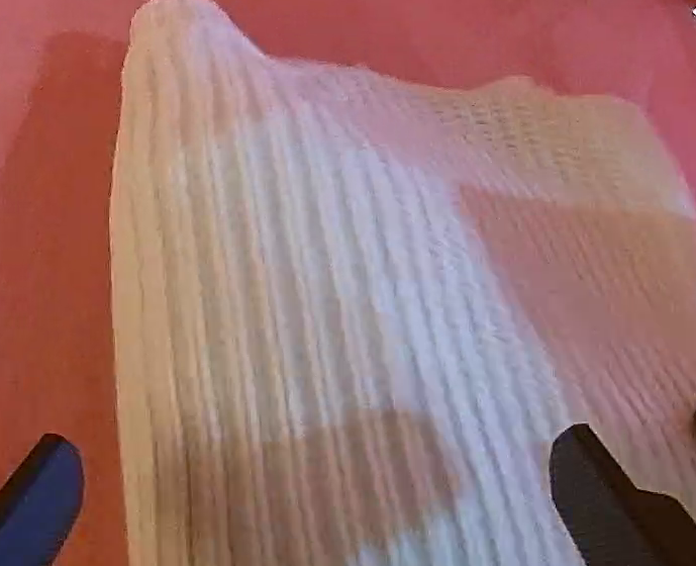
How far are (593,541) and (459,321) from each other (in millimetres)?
75

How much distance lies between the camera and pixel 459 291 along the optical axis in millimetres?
166

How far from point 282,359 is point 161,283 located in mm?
35

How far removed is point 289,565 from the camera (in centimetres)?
12.1

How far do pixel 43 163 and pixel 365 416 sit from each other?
15.3 centimetres

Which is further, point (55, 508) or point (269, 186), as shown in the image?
point (269, 186)

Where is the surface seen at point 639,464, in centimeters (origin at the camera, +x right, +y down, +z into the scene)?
(8.4, 5.2, 16.0)

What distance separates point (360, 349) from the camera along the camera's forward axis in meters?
0.145

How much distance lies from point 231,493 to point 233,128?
3.75 inches

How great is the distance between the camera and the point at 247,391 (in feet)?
0.444

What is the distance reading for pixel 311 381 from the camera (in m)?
0.139

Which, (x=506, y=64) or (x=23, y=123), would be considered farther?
(x=506, y=64)

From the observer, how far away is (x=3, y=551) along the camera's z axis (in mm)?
74

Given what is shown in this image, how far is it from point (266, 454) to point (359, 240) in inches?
2.34

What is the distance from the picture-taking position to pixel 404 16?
35.1cm

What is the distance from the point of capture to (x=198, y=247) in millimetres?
148

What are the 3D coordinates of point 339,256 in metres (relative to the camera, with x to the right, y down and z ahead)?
(-0.002, -0.007, 0.155)

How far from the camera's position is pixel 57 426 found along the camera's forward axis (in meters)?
0.165

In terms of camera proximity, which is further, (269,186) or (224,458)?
(269,186)

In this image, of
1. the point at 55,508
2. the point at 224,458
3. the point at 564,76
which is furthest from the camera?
the point at 564,76

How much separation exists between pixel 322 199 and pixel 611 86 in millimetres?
349

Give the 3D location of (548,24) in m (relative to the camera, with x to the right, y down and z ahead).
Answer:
(0.152, -0.191, 0.422)

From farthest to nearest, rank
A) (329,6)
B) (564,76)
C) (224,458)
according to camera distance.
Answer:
(564,76) > (329,6) > (224,458)
